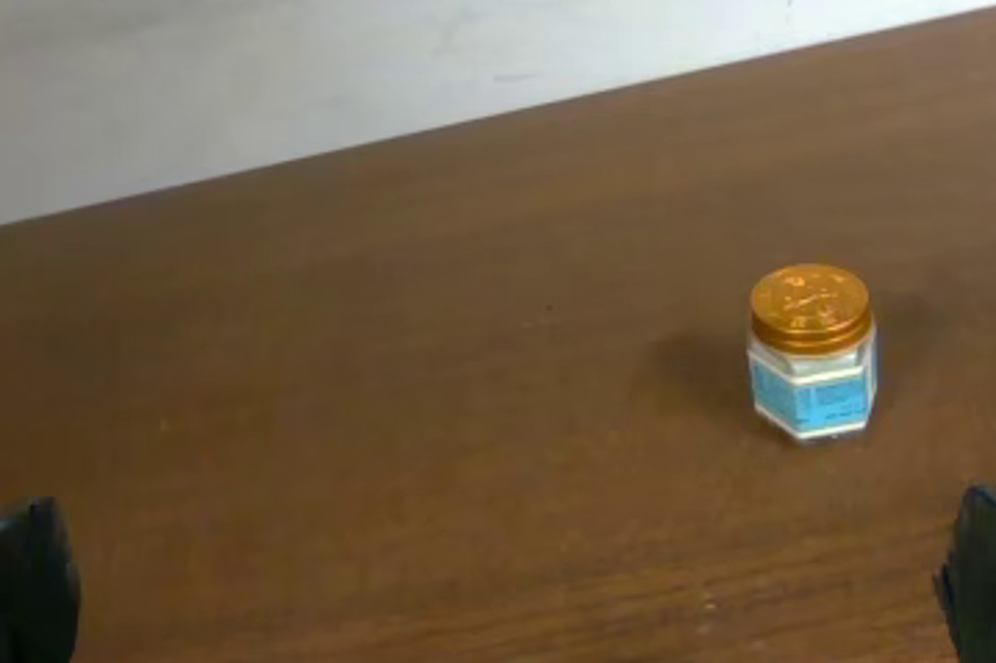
(1) If you want to line up with the small jar located at 814,367, is it a left or a right move?
Solution: Right.
(2) How much farther forward along the tool axis is the small jar located at 814,367 than the fingertips?
Solution: 0.177 m.
